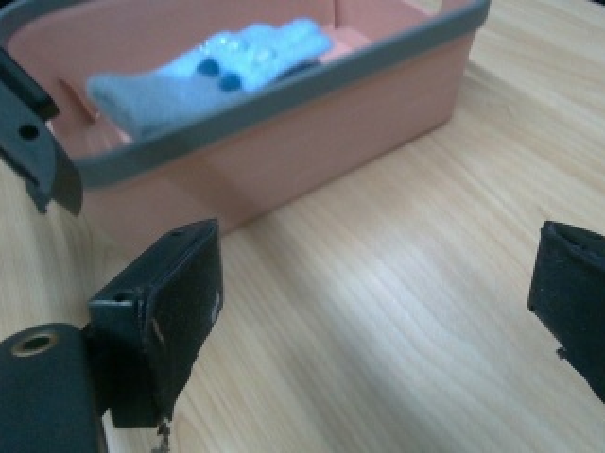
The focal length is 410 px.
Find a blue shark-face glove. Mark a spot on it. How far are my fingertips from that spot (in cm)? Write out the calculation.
Where the fingertips would meet: pixel (368, 250), depth ≈ 11.2 cm
Blue shark-face glove: pixel (152, 100), depth ≈ 20.9 cm
Ahead = object depth - fingertip depth = 20.9 - 11.2 = 9.7 cm
Right of the fingertips ≈ -10.3 cm
Down from the fingertips ≈ -7.1 cm
Distance = √(ahead² + right² + down²) = √(9.7² + (-10.3)² + (-7.1)²) = 15.8 cm
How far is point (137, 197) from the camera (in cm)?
19.2
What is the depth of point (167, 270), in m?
0.070
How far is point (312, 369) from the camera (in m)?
0.197
